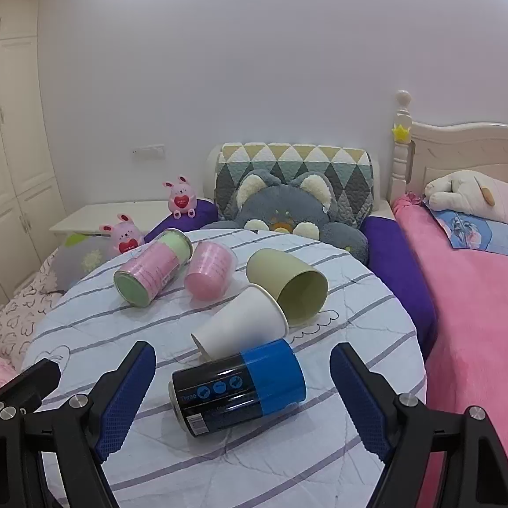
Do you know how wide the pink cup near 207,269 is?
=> 2.4 inches
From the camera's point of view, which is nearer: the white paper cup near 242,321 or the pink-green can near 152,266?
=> The white paper cup
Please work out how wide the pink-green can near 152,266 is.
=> 2.4 inches
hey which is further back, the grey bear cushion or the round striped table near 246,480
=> The grey bear cushion
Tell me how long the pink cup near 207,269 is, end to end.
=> 3.4 inches
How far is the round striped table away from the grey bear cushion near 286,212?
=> 34.1 inches
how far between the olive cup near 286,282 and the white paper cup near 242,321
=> 2.6 inches
